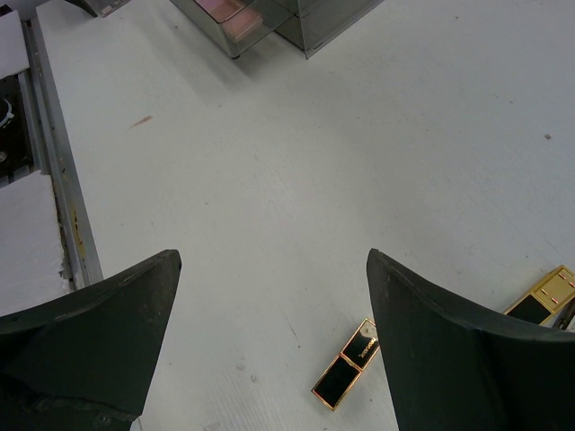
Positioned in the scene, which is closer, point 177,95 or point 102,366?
point 102,366

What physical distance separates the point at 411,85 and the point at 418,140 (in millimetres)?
81

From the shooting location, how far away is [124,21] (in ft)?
1.907

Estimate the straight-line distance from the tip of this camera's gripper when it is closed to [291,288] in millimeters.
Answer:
194

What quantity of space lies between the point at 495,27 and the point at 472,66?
74 mm

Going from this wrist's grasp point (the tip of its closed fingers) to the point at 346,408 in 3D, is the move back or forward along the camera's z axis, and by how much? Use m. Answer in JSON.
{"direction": "forward", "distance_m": 0.136}

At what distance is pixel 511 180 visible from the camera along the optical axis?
347 mm

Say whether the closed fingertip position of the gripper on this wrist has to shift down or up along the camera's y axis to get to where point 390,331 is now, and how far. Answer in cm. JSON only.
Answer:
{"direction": "down", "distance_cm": 2.1}

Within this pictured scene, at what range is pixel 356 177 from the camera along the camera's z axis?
1.239 ft

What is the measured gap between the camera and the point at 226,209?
0.387m

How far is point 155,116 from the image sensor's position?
1.543 ft

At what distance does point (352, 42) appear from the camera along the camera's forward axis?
18.38 inches

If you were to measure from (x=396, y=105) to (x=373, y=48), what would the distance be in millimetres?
101

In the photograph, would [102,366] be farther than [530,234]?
No

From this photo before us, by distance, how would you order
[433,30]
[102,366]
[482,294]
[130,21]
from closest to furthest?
[102,366]
[482,294]
[433,30]
[130,21]

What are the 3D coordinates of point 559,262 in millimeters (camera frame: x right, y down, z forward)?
(239, 37, 306)

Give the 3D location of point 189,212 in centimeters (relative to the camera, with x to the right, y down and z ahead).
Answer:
(-11.1, -1.0, 39.4)

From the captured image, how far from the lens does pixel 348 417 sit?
28.3cm

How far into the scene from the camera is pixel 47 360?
0.068 m

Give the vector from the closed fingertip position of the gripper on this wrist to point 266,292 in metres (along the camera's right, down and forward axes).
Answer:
(-0.014, 0.052, 0.190)

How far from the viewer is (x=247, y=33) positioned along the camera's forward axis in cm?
39.7

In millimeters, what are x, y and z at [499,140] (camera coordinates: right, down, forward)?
(224, -85, 368)

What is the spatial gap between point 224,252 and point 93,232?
0.544 ft

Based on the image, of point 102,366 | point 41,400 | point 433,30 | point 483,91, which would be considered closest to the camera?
point 41,400

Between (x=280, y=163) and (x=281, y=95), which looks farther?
(x=281, y=95)

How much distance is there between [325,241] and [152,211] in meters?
0.203
